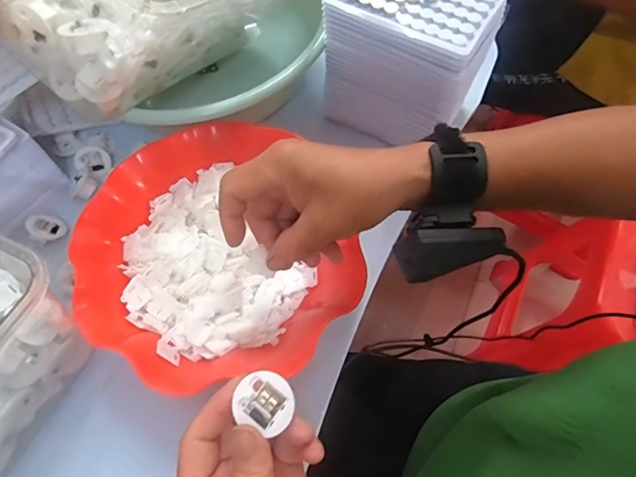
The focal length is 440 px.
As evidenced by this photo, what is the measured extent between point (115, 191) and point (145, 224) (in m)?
0.038

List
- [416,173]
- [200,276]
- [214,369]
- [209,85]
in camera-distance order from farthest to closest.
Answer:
[209,85]
[200,276]
[214,369]
[416,173]

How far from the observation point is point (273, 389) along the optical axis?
0.807 ft

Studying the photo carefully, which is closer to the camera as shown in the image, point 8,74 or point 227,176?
point 227,176

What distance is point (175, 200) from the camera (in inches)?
15.59

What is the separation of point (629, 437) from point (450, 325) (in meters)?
0.870

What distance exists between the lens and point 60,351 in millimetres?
322

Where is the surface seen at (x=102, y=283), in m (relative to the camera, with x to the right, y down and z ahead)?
(-0.170, 0.036, 0.349)

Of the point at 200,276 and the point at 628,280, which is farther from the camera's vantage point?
the point at 628,280

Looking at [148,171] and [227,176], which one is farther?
[148,171]

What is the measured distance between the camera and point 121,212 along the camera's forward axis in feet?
1.238

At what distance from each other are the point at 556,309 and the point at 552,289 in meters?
0.051

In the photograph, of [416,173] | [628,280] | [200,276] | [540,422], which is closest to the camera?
[416,173]

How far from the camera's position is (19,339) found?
277 millimetres

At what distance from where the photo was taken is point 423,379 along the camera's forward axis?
1.715ft

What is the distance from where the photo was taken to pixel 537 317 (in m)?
1.144

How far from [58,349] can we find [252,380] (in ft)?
0.560

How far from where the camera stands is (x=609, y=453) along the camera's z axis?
0.752ft

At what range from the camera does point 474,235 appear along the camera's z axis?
28.3 cm

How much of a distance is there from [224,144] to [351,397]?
318mm

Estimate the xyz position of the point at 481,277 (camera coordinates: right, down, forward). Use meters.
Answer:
(0.413, 0.097, 1.112)

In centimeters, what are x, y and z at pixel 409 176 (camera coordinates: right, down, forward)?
(5.4, -3.7, 26.1)

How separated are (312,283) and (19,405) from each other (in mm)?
223
